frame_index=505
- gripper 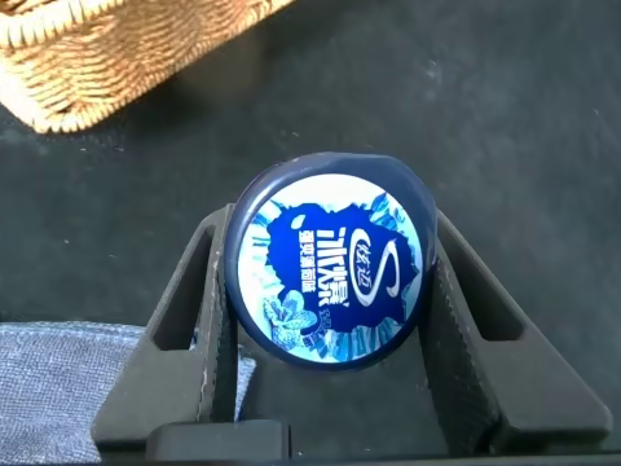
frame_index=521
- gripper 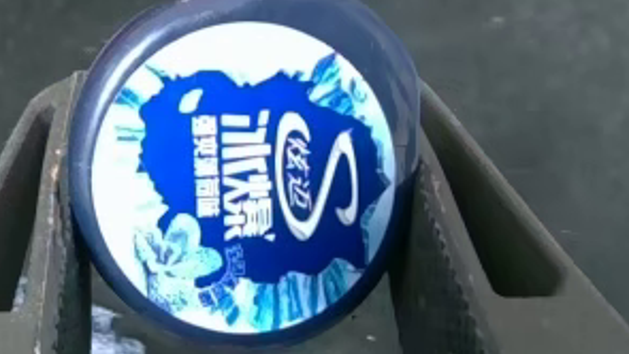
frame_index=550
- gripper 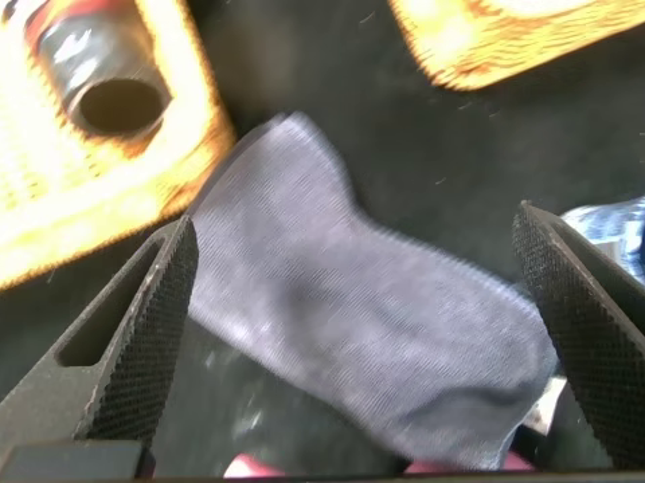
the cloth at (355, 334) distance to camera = 18.4 cm.
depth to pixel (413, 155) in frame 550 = 22.1 cm.
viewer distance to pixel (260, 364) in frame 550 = 20.9 cm.
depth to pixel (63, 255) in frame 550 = 20.1 cm.
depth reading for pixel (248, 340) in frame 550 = 19.0 cm.
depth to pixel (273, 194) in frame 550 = 18.6 cm.
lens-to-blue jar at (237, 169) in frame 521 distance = 8.8 cm.
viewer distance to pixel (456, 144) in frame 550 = 22.3 cm.
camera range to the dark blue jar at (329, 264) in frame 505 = 8.9 cm.
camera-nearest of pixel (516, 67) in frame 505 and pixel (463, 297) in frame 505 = Pixel (463, 297) in frame 505.
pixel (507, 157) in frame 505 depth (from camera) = 25.0 cm.
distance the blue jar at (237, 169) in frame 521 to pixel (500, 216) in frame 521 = 3.3 cm.
